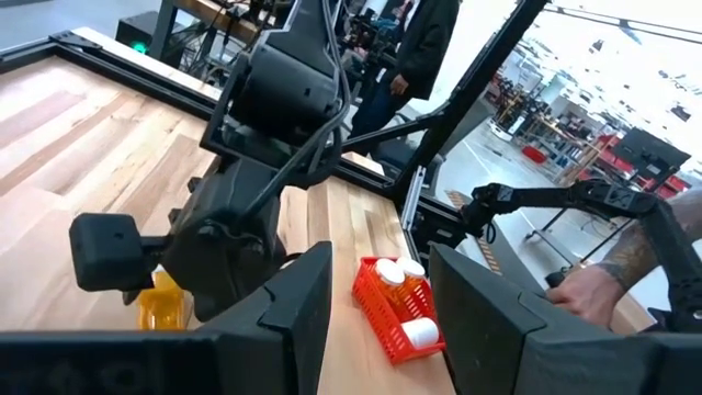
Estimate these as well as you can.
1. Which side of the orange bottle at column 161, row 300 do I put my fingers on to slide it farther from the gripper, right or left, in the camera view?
right
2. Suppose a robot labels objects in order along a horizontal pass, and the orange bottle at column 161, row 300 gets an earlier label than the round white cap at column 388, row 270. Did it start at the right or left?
left
